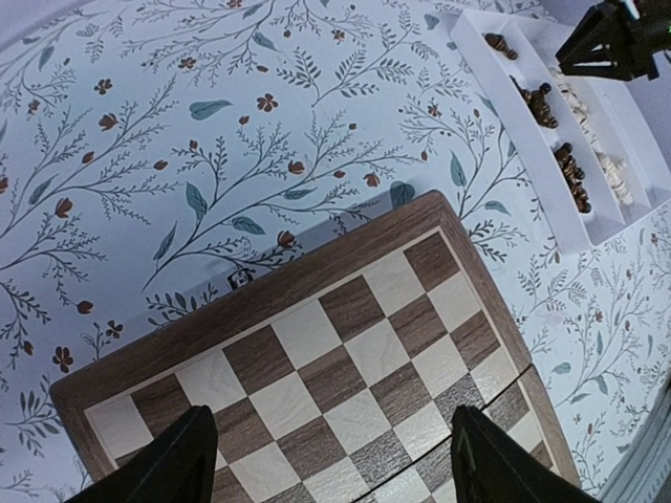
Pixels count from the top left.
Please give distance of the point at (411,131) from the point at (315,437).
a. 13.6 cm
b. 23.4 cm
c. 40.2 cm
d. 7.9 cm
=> b.
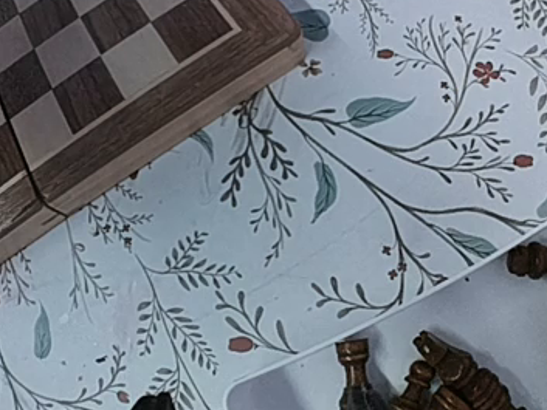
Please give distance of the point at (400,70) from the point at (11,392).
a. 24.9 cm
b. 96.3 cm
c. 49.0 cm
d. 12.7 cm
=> a.
